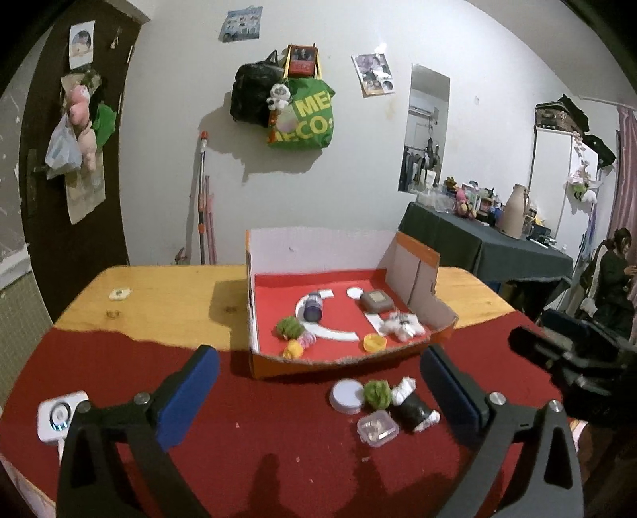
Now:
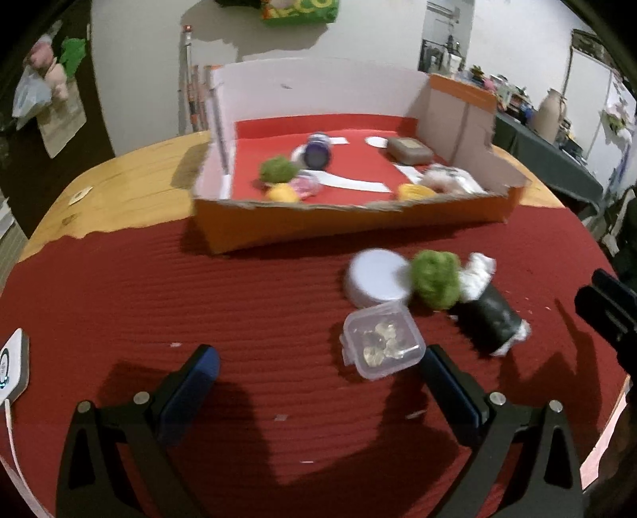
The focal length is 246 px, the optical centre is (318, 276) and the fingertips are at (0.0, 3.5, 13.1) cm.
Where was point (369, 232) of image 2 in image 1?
[344, 369]
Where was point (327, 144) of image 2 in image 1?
[319, 305]
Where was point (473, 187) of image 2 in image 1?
[416, 330]
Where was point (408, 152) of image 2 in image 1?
[374, 305]
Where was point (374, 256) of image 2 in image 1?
[346, 383]
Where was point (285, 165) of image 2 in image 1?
[295, 325]
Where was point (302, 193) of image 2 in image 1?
[305, 346]
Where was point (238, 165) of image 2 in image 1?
[259, 312]
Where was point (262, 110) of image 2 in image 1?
[275, 267]
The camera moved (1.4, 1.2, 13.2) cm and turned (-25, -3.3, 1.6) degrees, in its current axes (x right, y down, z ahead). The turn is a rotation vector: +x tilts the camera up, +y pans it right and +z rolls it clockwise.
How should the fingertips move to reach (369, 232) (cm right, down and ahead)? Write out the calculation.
Same point in image 1: (344, 369)
Lens distortion: too large to triangulate
Depth by eye ≈ 16.7 cm
Right of the camera = (x - centre x) × depth / focal length = (369 - 318) × 16.7 / 246 = 3.5 cm
Down from the camera = (y - centre y) × depth / focal length = (232 - 276) × 16.7 / 246 = -3.0 cm
Offset = (right, down, depth) - fingertips = (3.5, -3.0, 16.7) - (0.0, 3.5, 13.1) = (3.5, -6.5, 3.6) cm
Between the fingers? no
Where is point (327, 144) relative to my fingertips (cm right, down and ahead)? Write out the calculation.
Same point in image 1: (319, 305)
Lens distortion: too large to triangulate
Depth by eye ≈ 20.4 cm
Right of the camera ≈ 0.8 cm
Down from the camera ≈ -12.2 cm
Offset = (right, down, depth) - fingertips = (0.8, -12.2, 20.4) - (0.0, 3.5, 13.1) = (0.8, -15.7, 7.3) cm
Between the fingers? no
